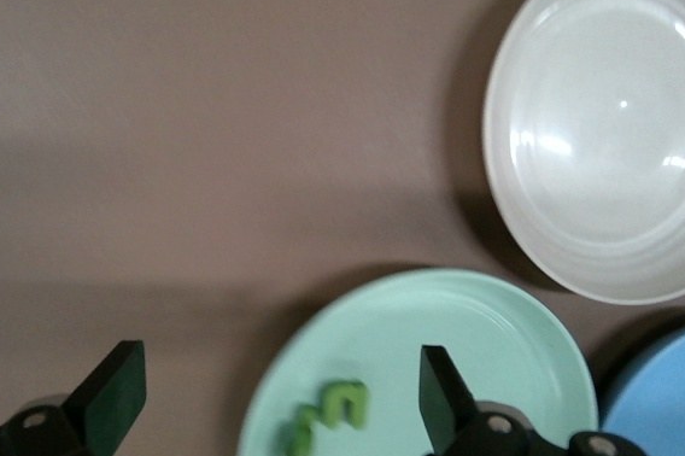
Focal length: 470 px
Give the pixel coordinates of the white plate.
(598, 126)

